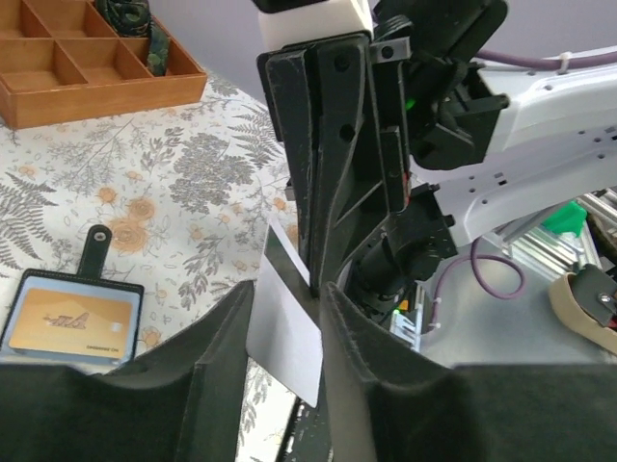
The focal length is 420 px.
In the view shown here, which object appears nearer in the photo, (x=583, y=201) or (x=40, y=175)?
(x=40, y=175)

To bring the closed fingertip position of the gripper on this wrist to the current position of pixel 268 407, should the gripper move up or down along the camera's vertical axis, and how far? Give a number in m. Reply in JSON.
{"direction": "down", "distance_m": 0.148}

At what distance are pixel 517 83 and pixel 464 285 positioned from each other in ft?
1.314

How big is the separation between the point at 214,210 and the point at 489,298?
0.456 m

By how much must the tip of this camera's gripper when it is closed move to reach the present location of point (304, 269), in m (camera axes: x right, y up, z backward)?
(0.006, 0.003, -0.037)

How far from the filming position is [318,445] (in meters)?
0.389

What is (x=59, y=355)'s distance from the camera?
32.0 centimetres

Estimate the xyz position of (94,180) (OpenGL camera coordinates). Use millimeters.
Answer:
(-238, 56, -452)

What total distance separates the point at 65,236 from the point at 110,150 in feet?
0.448

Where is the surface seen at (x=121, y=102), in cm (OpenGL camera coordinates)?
(-23.7, 16.3, -51.7)

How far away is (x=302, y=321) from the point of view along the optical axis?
0.583 feet

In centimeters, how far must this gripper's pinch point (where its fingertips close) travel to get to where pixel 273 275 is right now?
0.7

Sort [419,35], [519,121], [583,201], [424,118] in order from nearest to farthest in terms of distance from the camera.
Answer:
[419,35] < [424,118] < [519,121] < [583,201]

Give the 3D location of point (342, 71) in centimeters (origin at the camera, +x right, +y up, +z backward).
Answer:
(1.6, 7.6, -20.0)

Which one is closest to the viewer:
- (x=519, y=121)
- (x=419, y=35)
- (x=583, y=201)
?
(x=419, y=35)

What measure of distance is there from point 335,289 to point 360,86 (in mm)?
111

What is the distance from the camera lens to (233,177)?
55.9cm

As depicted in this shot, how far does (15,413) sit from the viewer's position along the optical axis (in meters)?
0.030

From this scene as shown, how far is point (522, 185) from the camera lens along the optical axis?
1.385 feet

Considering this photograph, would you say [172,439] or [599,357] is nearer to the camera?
[172,439]

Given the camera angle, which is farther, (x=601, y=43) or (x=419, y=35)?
(x=601, y=43)

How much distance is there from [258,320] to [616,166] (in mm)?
411

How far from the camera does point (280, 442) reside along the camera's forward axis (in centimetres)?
37.6

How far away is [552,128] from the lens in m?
0.342

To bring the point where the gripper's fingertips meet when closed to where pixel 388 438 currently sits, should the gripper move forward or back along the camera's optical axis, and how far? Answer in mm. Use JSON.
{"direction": "back", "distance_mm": 95}

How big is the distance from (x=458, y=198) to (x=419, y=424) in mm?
428

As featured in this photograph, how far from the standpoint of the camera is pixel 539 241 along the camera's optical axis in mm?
882
